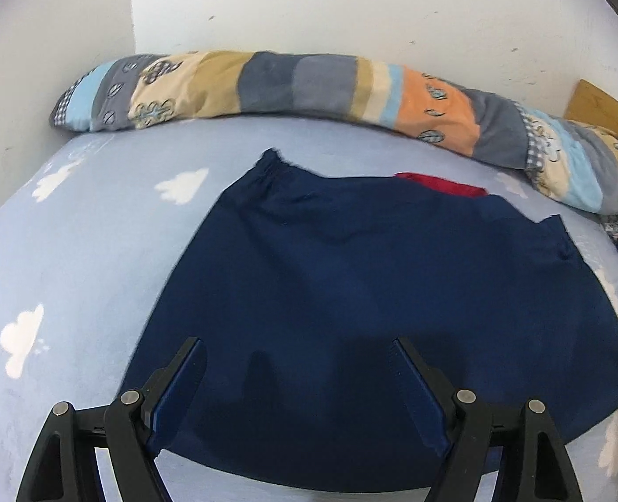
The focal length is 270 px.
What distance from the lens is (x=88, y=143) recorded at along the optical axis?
0.472 m

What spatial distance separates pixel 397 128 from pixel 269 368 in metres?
0.479

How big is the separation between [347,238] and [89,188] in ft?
1.375

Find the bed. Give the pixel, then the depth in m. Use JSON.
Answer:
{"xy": [81, 255], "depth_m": 0.237}

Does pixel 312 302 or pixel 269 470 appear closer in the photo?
pixel 269 470

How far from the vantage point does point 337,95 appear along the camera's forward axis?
44.4cm

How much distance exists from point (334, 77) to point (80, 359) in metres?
0.557

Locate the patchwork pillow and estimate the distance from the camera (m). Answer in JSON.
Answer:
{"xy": [301, 87], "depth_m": 0.442}

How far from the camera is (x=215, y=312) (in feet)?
0.583

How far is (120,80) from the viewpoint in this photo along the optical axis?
439 millimetres

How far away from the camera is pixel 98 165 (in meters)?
0.385

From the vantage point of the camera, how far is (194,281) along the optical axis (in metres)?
0.191

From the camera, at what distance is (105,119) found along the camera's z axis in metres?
0.463

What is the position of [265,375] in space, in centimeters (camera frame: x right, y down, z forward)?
(-2.7, 7.8, 15.6)

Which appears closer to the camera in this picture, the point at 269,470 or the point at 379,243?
the point at 269,470

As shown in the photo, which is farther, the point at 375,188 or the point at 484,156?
the point at 484,156

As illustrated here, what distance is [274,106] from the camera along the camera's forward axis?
47.7 cm

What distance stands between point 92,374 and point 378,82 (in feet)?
1.960

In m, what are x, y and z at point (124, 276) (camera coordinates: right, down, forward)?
(-0.180, 0.022, 0.221)
